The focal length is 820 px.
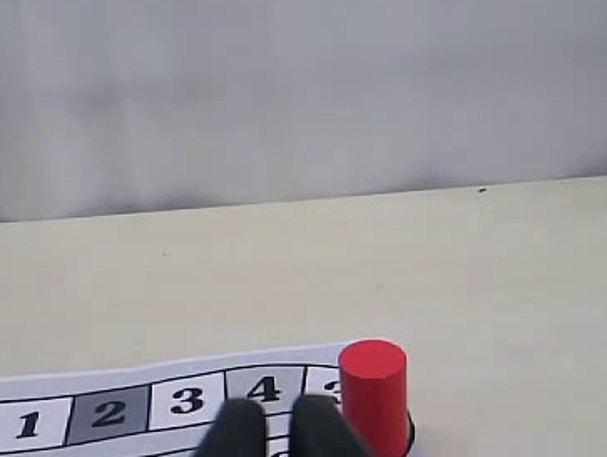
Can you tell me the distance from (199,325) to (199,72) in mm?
242

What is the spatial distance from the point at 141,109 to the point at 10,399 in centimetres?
30.0

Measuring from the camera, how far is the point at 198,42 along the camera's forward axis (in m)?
0.679

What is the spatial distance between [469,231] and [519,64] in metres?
0.155

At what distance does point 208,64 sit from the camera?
0.688 m

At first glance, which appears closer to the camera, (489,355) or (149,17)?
(489,355)

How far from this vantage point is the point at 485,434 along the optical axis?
1.417ft

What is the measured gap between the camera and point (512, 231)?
2.136ft

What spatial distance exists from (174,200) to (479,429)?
0.393m

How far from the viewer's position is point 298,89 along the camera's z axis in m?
0.702

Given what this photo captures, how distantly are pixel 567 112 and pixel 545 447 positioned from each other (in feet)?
1.259

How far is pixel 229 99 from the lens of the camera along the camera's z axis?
703 millimetres

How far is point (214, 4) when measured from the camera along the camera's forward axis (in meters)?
0.666

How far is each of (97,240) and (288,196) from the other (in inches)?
6.92

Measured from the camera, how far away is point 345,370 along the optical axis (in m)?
0.399

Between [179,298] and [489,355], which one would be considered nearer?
[489,355]

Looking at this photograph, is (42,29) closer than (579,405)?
No

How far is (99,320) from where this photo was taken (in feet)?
1.849

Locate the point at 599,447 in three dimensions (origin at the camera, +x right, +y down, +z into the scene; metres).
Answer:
(0.147, 0.110, 0.421)

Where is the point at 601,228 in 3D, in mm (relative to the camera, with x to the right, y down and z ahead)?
(225, 1, 646)

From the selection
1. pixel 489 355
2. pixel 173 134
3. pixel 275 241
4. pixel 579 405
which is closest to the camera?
pixel 579 405

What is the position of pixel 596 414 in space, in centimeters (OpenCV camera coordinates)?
(15.3, 9.8, 44.3)

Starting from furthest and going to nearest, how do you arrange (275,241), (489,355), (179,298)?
(275,241) > (179,298) > (489,355)
